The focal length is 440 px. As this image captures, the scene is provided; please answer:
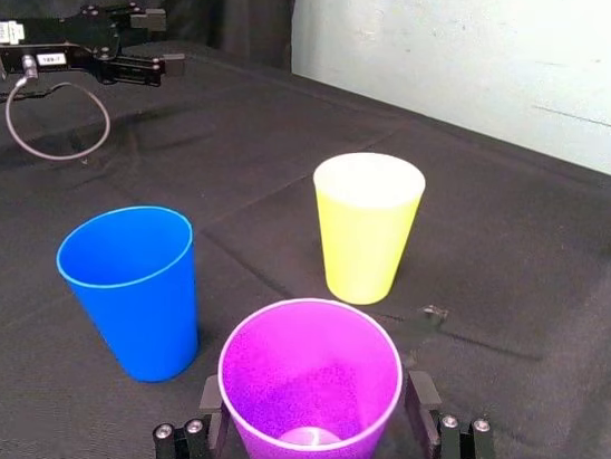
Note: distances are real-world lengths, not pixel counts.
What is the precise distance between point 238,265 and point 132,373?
111 millimetres

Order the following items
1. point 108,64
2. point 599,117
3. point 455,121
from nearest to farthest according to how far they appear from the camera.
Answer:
point 108,64
point 599,117
point 455,121

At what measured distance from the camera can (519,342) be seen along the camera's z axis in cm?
26.5

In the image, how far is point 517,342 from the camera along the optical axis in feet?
0.868

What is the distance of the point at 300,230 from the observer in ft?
1.170

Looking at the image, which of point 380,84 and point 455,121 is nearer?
point 455,121

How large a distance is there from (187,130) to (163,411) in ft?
1.212

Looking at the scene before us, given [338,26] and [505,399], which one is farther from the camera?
[338,26]

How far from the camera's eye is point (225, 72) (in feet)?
2.296

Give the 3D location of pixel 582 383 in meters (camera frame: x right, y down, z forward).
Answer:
(0.152, 0.085, 0.241)

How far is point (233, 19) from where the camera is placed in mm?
921

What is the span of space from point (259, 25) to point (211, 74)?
0.920 ft

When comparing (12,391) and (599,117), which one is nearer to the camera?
(12,391)

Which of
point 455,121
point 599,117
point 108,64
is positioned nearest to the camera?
point 108,64

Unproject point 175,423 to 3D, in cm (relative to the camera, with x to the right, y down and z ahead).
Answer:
(-6.7, 10.0, 21.8)

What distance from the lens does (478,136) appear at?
1.640 ft

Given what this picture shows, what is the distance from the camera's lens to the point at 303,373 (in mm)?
189

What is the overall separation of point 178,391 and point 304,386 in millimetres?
83

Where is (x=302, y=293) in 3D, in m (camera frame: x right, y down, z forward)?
(-0.002, 0.043, 0.297)

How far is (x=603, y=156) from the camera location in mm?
662

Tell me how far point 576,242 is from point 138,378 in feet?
1.079

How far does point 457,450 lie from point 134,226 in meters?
0.187

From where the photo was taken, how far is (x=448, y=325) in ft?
0.901
